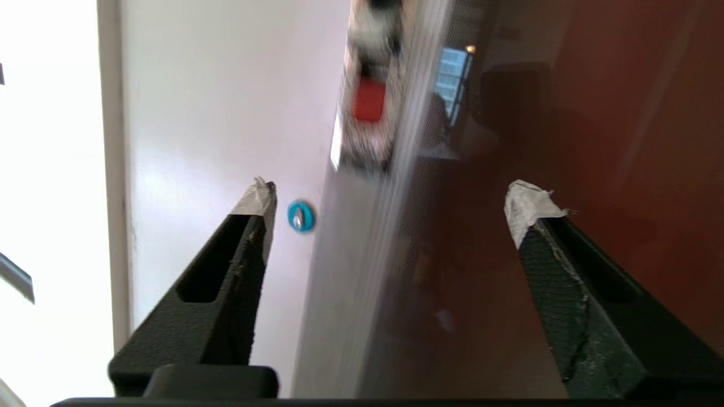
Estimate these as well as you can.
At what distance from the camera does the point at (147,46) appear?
roughly 0.615 metres
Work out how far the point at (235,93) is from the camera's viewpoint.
roughly 0.555 metres
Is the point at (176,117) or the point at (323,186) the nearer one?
the point at (323,186)
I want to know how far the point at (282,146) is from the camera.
roughly 0.537 metres
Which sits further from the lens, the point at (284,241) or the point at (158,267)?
the point at (158,267)
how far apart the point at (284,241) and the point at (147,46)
roughly 0.414 metres
